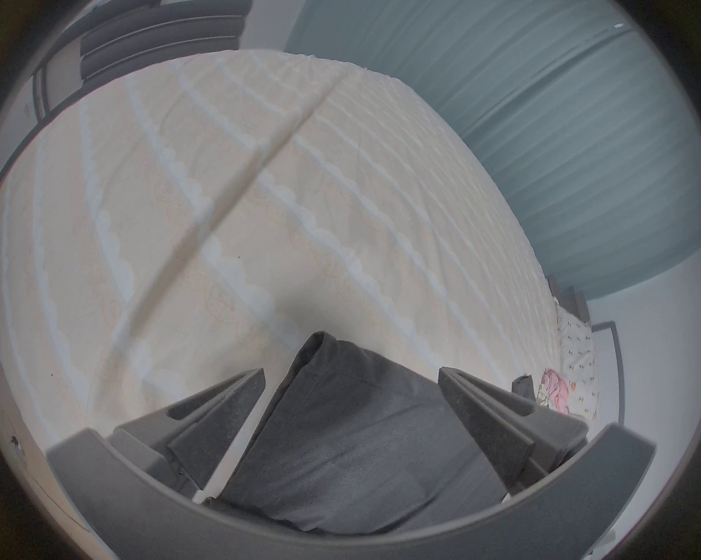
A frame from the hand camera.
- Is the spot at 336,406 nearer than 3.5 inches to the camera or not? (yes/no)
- No
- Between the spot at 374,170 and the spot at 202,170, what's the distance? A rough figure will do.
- 8 inches
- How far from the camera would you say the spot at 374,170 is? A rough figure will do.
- 9 inches
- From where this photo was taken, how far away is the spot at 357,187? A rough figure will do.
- 8 inches
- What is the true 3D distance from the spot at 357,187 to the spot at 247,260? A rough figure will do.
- 6 inches
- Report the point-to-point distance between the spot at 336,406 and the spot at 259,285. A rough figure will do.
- 4 inches
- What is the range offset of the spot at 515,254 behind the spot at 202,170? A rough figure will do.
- 15 inches
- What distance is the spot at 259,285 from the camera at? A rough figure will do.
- 5 inches
